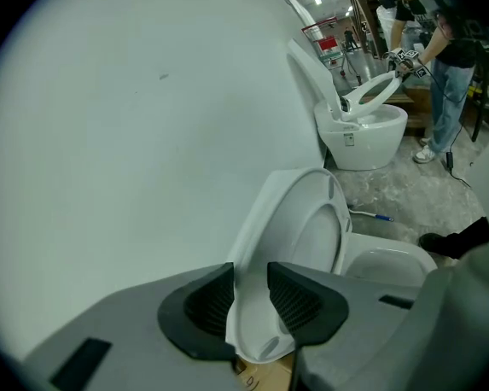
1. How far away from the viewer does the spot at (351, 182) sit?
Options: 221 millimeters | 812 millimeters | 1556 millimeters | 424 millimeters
812 millimeters
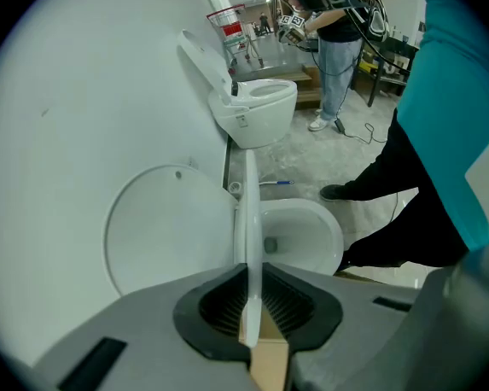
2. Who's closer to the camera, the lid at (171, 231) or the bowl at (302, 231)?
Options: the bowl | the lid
the lid
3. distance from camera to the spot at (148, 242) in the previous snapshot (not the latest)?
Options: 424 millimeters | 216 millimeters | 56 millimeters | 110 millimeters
216 millimeters
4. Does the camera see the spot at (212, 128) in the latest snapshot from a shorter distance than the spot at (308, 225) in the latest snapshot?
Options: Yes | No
No
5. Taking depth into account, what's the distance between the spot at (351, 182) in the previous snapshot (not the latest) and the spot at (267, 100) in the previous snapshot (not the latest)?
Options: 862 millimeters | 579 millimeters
862 millimeters
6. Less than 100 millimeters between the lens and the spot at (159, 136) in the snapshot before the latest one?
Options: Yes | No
No
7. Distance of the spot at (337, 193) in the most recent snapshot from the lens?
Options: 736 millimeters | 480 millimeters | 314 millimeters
736 millimeters
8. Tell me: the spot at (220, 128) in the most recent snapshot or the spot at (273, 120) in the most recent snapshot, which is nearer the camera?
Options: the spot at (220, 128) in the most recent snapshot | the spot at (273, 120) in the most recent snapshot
the spot at (273, 120) in the most recent snapshot
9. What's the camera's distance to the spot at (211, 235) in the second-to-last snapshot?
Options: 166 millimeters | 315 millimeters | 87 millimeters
315 millimeters
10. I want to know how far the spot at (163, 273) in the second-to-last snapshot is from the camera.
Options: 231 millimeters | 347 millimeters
231 millimeters
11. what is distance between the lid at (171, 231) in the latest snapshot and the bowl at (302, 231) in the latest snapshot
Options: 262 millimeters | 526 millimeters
526 millimeters
